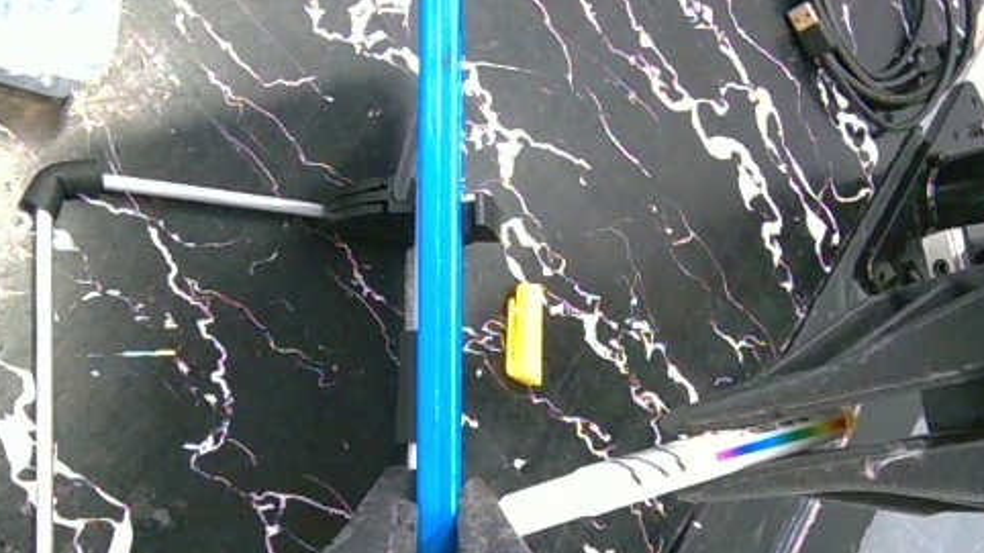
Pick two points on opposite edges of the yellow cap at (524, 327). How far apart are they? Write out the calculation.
Physical span ≈ 4.2 cm
Edges: (523, 382), (525, 284)
Apparent span = √((525 - 523)² + (382 - 284)²) = 98 px
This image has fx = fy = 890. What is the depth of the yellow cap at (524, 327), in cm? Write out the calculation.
Distance = focal length × physical span / apparent span = 890 × 4.2 / 98 = 38.1 cm
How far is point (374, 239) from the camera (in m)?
0.341
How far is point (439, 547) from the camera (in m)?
0.120
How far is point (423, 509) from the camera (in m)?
0.121
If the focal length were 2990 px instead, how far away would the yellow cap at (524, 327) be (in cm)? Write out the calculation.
Distance = focal length × physical span / apparent span = 2990 × 4.2 / 98 = 128.1 cm
